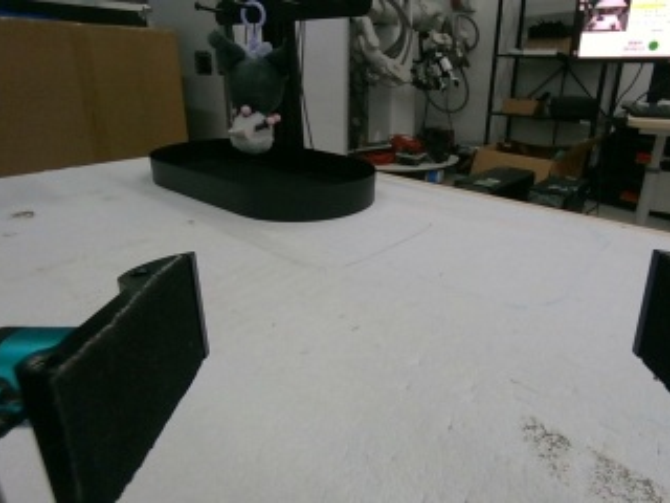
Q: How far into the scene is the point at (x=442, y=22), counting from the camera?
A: Approximately 9.4 feet.
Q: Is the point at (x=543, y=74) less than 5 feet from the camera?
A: No.
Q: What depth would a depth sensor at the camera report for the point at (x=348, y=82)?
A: Approximately 8.2 feet.
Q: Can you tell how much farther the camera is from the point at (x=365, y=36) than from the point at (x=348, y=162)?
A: Approximately 6.8 feet.
